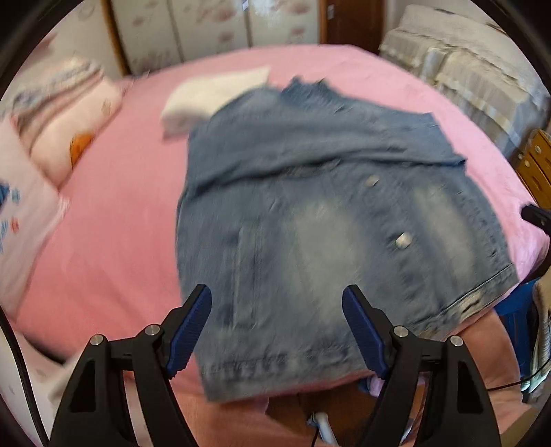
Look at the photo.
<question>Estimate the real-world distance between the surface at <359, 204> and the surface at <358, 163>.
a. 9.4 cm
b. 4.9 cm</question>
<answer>a. 9.4 cm</answer>
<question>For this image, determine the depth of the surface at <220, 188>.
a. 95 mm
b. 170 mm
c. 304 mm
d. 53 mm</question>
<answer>c. 304 mm</answer>
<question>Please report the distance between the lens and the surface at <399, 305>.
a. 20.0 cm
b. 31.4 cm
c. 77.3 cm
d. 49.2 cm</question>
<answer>a. 20.0 cm</answer>
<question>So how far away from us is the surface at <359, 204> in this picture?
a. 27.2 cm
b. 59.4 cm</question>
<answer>a. 27.2 cm</answer>
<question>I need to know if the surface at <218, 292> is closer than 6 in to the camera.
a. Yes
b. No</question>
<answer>b. No</answer>
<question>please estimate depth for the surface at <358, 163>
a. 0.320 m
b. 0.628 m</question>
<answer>a. 0.320 m</answer>
